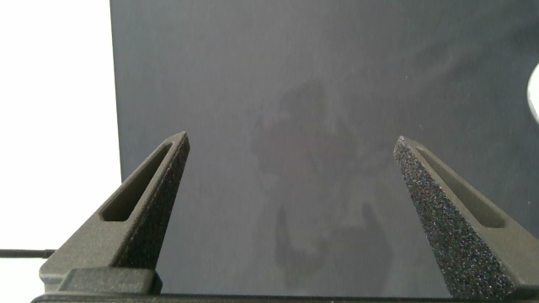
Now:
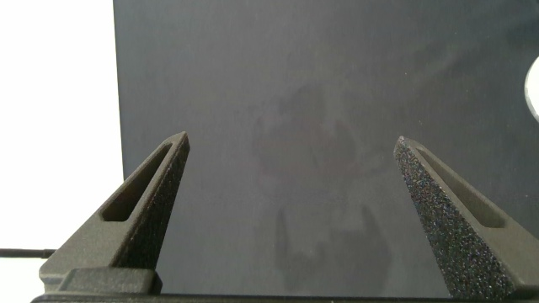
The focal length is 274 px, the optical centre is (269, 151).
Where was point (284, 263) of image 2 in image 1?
[284, 261]
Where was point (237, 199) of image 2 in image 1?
[238, 197]
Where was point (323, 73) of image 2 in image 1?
[325, 73]
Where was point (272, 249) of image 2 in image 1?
[272, 248]
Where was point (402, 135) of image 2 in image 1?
[402, 135]
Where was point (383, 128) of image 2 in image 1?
[385, 128]
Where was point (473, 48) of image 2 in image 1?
[475, 50]
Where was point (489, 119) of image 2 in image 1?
[490, 121]
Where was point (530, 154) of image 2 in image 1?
[531, 156]
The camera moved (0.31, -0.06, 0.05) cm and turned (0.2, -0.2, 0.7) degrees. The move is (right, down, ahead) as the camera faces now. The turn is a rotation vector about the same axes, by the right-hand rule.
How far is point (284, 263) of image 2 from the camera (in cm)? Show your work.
In image 1: (284, 261)
Lens distortion: small
Corrected for the turn = (284, 261) rotated by (-0.2, 0.2, -0.7) degrees = (286, 262)
Disparity in x = 286 - 284 = 2 px, too small to triangulate
Depth by eye ≈ 32.9 cm
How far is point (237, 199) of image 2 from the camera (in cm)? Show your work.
In image 1: (238, 197)
Lens distortion: small
Corrected for the turn = (238, 197) rotated by (-0.2, 0.2, -0.7) degrees = (240, 198)
Disparity in x = 240 - 237 = 3 px, too small to triangulate
Depth by eye ≈ 36.0 cm
